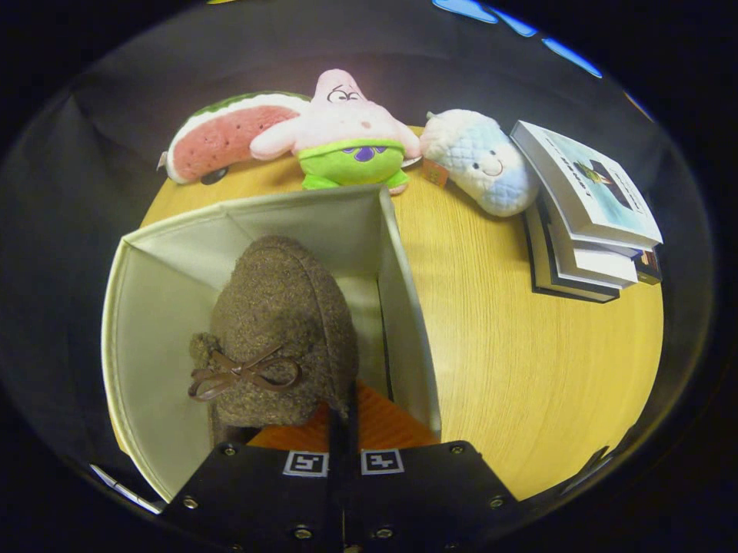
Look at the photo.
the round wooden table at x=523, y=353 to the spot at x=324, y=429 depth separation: 17.3cm
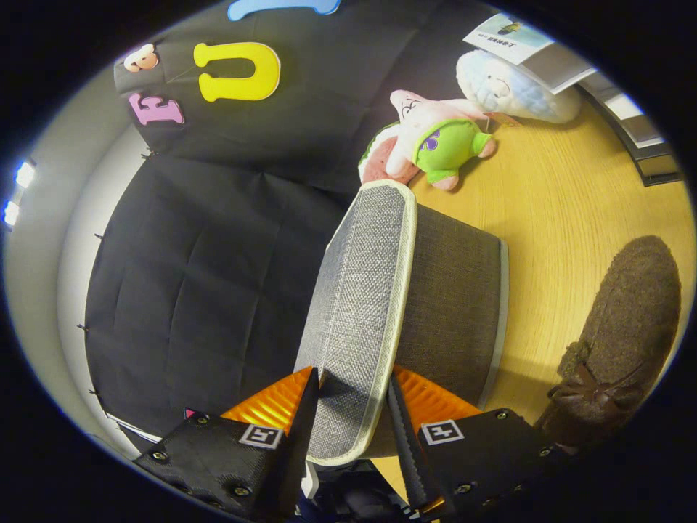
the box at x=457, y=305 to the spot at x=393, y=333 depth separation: 5.8cm
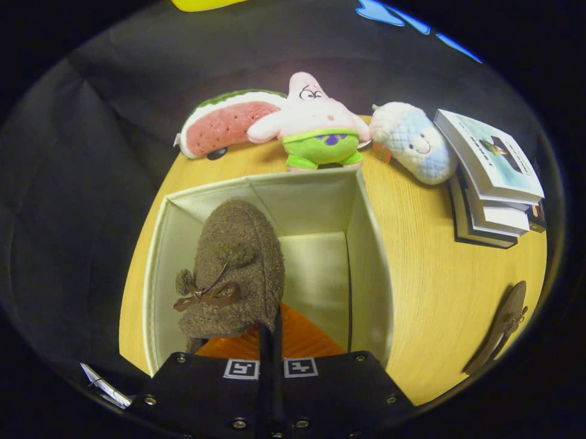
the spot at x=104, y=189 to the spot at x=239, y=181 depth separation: 34.4cm
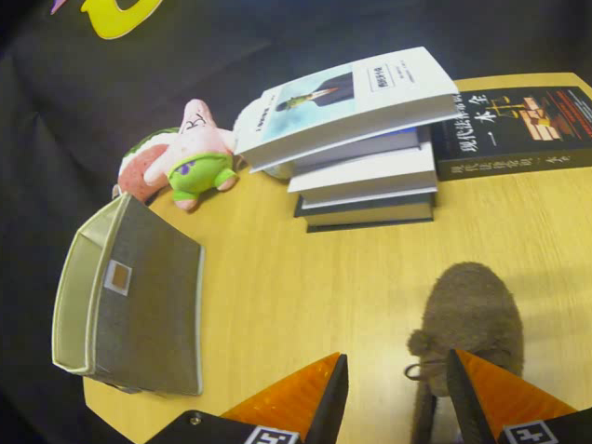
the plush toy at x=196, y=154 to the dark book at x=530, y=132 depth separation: 24.5cm
